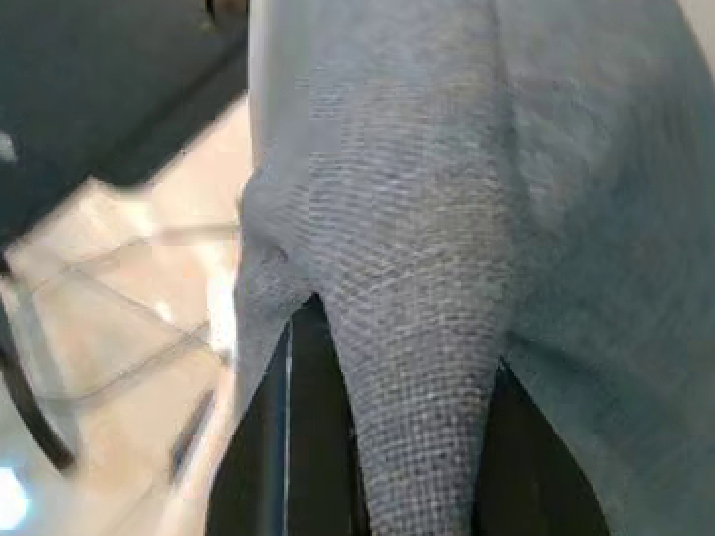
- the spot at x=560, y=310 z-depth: 0.109 meters.
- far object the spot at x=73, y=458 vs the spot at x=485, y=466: The spot at x=73, y=458.
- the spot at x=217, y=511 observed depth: 0.070 meters.
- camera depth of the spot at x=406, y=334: 0.077 meters.
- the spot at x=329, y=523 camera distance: 0.066 meters.
